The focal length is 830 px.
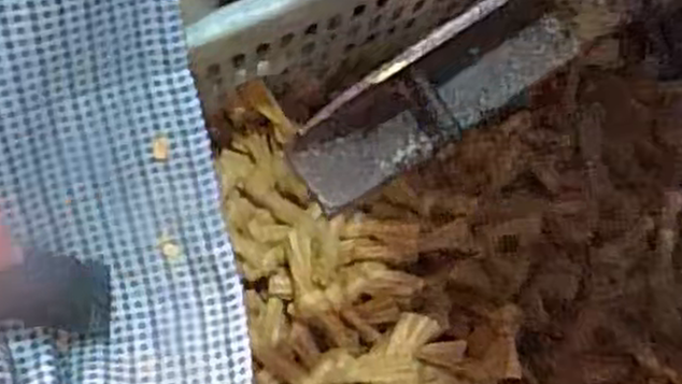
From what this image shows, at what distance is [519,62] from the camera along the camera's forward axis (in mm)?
277

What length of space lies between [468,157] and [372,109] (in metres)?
0.405

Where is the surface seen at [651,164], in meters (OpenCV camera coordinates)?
(0.242, -0.023, 0.671)

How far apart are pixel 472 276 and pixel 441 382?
88 mm

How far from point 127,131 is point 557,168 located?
39.6 centimetres

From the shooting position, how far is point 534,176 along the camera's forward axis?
0.663m

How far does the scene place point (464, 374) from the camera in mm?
569

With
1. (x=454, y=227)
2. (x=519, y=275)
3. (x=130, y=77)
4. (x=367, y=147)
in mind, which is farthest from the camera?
(x=519, y=275)

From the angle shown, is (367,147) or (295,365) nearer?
(367,147)

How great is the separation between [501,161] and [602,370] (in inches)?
6.80

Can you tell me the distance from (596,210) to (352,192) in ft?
1.502

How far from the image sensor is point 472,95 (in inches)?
10.89

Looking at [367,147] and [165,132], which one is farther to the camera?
[165,132]

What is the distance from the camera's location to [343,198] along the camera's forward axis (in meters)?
0.270

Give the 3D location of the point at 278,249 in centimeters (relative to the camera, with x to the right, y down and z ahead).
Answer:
(-4.1, 3.6, 53.3)

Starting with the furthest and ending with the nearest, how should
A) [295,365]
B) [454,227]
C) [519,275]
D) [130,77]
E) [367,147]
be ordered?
1. [519,275]
2. [454,227]
3. [295,365]
4. [130,77]
5. [367,147]

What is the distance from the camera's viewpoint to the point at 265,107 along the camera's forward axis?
1.876 ft

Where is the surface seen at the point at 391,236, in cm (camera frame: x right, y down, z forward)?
(3.3, 2.9, 56.5)

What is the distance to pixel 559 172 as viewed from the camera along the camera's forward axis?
667 millimetres

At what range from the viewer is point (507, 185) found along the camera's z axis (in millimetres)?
664

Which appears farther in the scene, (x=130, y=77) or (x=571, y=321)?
(x=571, y=321)

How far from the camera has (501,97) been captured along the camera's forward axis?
0.277 meters

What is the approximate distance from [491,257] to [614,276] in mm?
138
